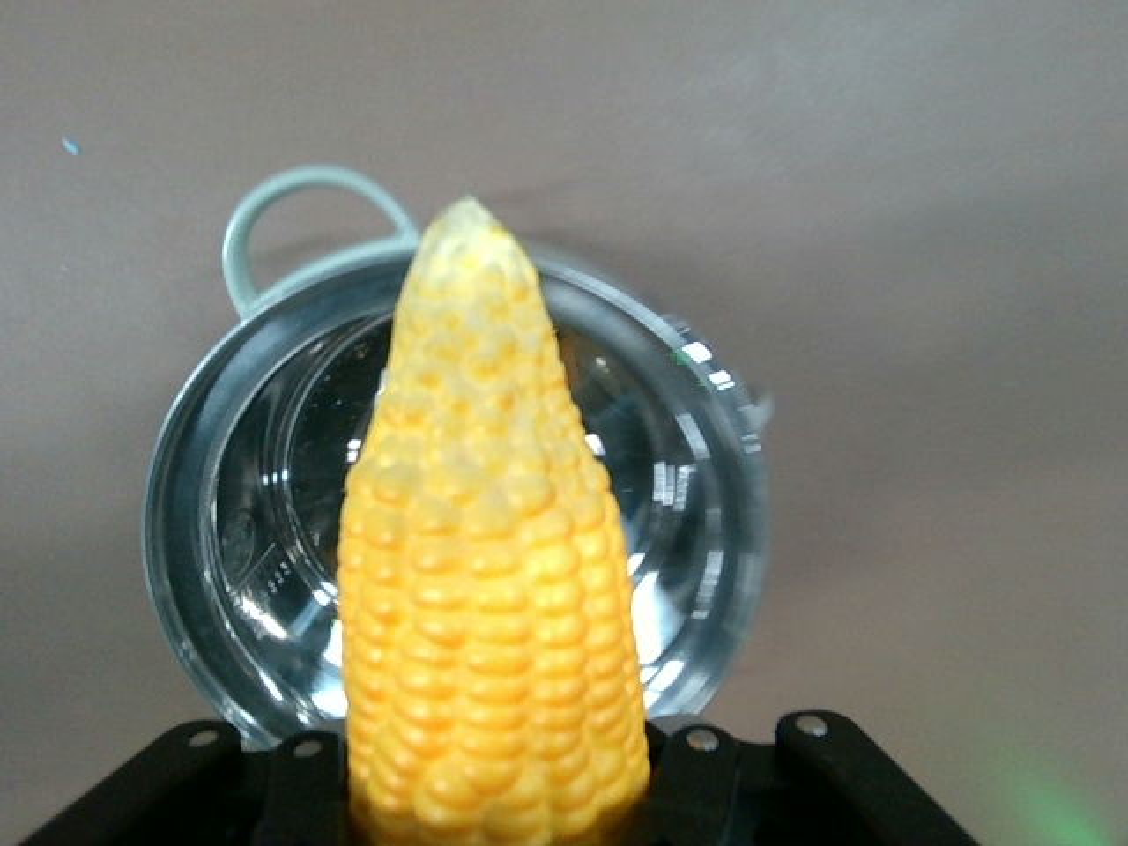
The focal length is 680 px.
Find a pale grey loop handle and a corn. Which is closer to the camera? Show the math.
Pale grey loop handle: at (314, 175), depth ≈ 34.2 cm
Corn: at (496, 691), depth ≈ 9.2 cm
Comparison: 9.2 < 34.2
Answer: corn
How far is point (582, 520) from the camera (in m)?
0.099
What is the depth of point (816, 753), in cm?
10.6
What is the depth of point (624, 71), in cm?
33.9
